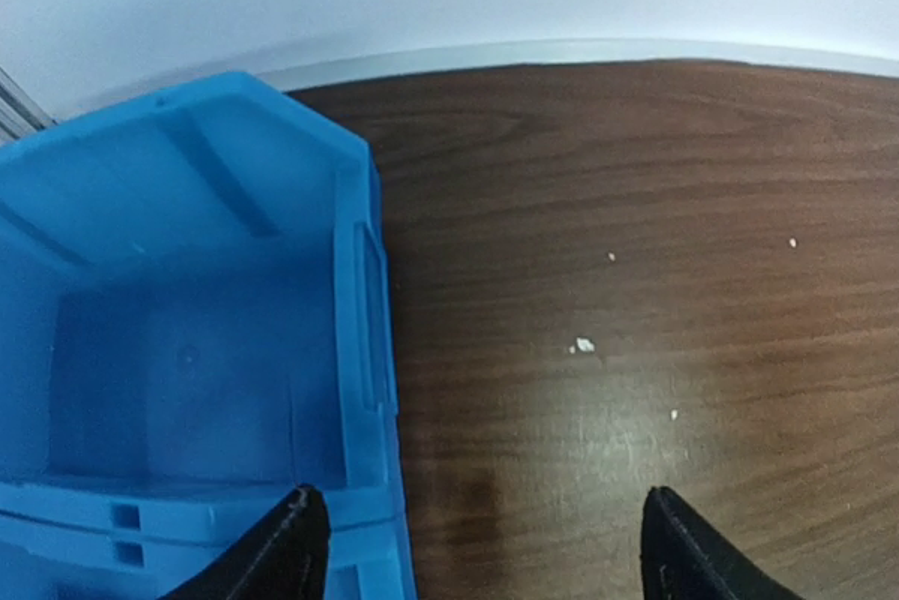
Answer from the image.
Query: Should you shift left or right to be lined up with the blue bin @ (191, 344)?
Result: left
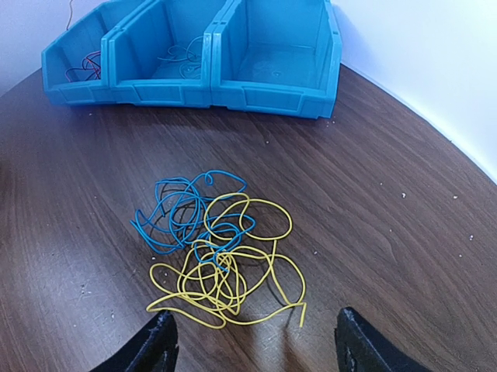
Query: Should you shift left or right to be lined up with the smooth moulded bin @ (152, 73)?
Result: left
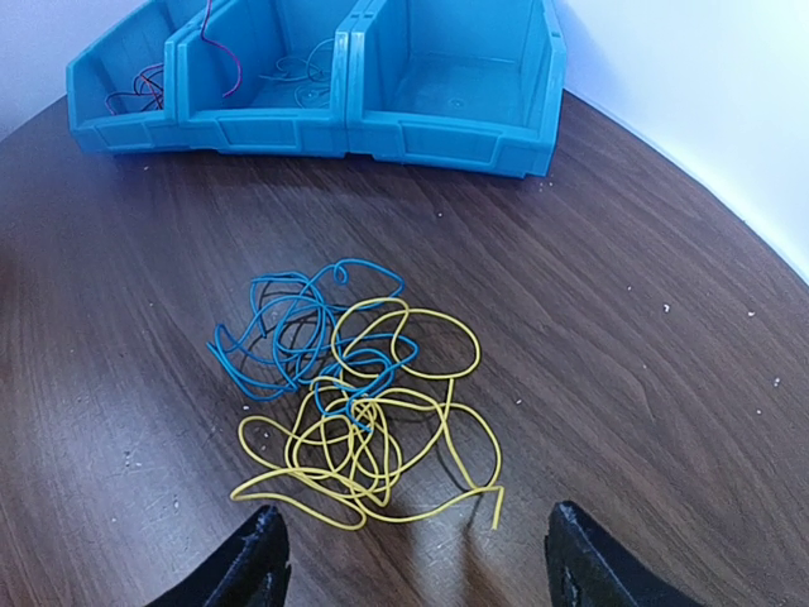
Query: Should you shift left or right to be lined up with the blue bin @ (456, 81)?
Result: right
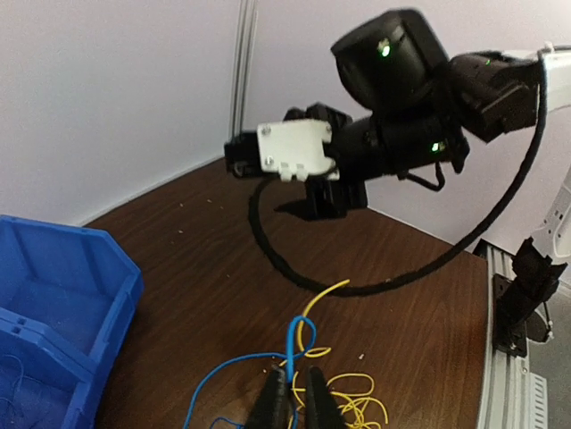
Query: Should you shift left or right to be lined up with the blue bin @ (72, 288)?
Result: left
